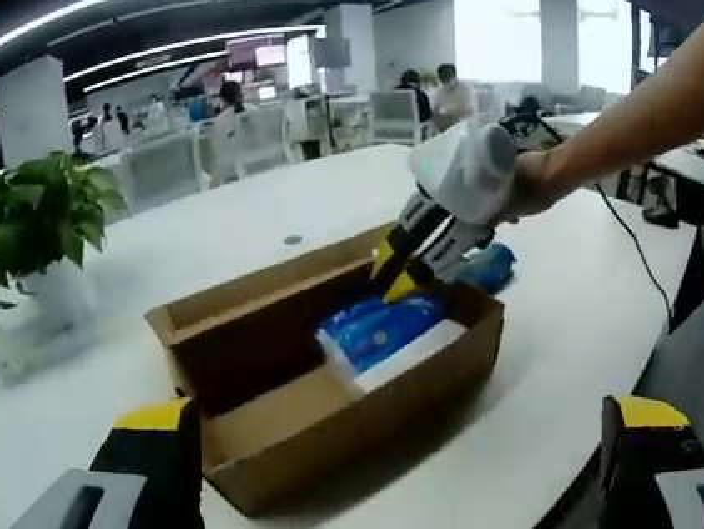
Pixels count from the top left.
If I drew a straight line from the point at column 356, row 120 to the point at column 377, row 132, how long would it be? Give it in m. 1.50 m.
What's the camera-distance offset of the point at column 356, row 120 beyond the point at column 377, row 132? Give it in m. 1.32 m.
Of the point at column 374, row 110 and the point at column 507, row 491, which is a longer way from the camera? The point at column 374, row 110.
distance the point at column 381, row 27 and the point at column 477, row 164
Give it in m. 7.82 m.
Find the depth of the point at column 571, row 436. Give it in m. 0.25 m.
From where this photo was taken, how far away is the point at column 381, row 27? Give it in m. 6.27 m.
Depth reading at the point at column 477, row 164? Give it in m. 0.22 m.
